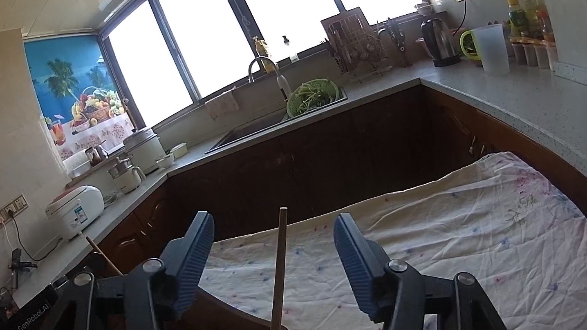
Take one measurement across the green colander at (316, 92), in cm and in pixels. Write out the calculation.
Physical size ≈ 30.1 cm
Edges: (286, 105), (336, 85)
Size in pixels = √((336 - 286)² + (105 - 85)²) = 54 px
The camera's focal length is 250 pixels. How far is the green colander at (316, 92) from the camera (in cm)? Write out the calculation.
Depth = focal length · physical size / size in pixels = 250 · 30.1 / 54 = 139.4 cm
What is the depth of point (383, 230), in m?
0.362
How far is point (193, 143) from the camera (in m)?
1.929
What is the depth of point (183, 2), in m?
1.732
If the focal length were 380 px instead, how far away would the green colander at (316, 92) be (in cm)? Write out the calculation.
Depth = focal length · physical size / size in pixels = 380 · 30.1 / 54 = 211.8 cm
